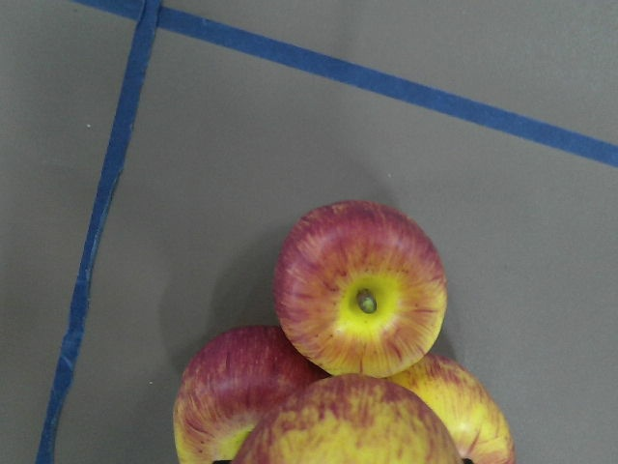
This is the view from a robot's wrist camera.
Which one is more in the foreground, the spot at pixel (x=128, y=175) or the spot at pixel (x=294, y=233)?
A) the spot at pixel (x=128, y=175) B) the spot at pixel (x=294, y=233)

B

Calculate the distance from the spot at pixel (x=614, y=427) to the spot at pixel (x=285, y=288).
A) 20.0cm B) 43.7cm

A

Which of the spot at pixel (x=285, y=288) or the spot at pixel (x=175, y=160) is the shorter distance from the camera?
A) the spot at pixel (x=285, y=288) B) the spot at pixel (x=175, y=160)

A

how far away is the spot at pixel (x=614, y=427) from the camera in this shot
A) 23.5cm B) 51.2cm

A

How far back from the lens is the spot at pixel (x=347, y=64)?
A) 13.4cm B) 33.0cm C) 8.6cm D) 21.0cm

D

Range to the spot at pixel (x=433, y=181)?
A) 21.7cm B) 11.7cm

A

